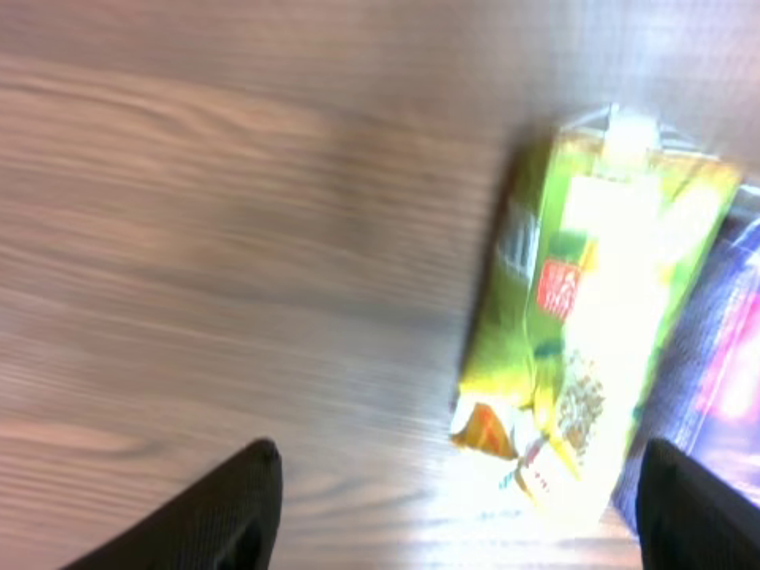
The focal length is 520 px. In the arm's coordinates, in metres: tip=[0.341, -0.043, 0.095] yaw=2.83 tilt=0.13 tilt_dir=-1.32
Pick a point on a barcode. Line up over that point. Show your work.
Barcode: at (520, 228)
Going straight down, the gripper lands at: (466, 277)
Gap right in the picture ≈ 0.018 m
Gap up in the picture ≈ 0.027 m
Picture right, in the arm's axes = (cos(yaw), sin(yaw)) = (cos(2.83), sin(2.83)) = (-0.952, 0.307)
Picture up, in the arm's axes = (-sin(yaw), cos(yaw)) = (-0.307, -0.952)
Move = gap right × picture right + gap up × picture up = 0.018 × (-0.952, 0.307) + 0.027 × (-0.307, -0.952) = (-0.025, -0.020) m
New position = tip + move = (0.341, -0.043) + (-0.025, -0.020) = (0.316, -0.063) m
Distance to move = √((-0.025)² + (-0.020)²) = 0.032 m
Already lined up (within 0.02 m)? 0.032 ≥ 0.02, so no
